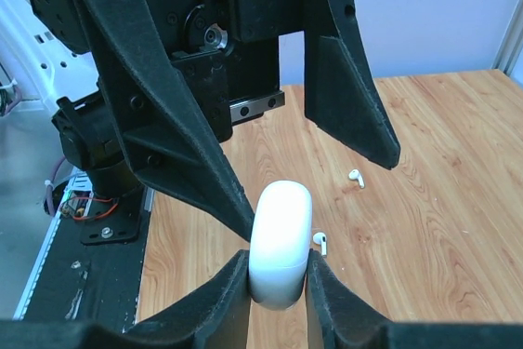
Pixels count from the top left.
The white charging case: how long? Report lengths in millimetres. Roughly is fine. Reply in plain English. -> End to end, the white charging case spans about 46 millimeters.
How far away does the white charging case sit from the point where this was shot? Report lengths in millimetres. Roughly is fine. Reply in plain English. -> The distance between the lens and the white charging case is 119 millimeters.
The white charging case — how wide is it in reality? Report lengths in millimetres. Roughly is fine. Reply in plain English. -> The real width of the white charging case is roughly 19 millimeters.
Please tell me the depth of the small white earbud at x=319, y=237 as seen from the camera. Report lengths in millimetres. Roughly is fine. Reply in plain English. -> In this image, the depth of the small white earbud at x=319, y=237 is roughly 451 millimeters.
